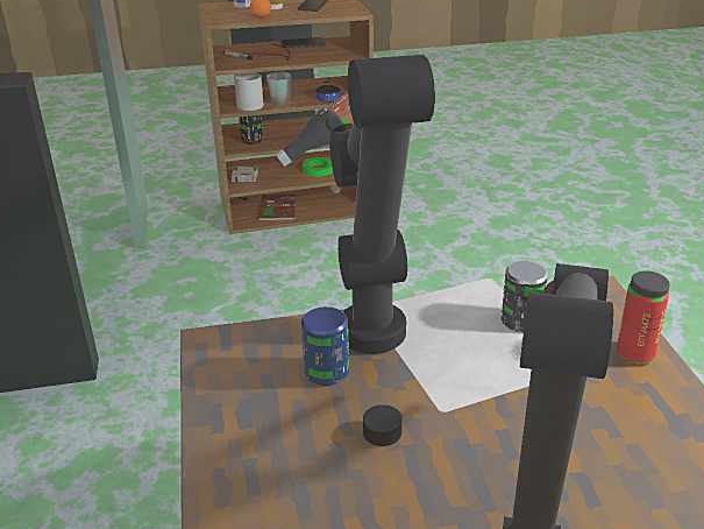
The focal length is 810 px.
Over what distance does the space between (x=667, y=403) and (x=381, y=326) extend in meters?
0.486

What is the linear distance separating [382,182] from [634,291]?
462 millimetres

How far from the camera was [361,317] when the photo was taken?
4.537ft

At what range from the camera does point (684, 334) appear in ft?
7.879

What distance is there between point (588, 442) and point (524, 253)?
167.2cm

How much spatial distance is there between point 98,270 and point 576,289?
2334mm

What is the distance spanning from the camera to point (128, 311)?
257.9cm

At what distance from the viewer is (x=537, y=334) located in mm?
541

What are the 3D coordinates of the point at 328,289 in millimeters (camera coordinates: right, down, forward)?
(-75, 81, 2657)

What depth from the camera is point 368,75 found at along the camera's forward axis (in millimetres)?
1038

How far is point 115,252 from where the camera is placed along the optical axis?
2.883m

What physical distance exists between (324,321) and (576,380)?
2.451ft

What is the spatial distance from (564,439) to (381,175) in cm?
60.4

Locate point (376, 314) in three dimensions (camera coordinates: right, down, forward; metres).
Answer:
(0.042, 0.084, 1.372)

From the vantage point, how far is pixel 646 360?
1.334m

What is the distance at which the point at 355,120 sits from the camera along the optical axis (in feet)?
3.598

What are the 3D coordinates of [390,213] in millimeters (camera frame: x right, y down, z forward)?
(58, -77, 1226)

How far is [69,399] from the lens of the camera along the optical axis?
224.2cm
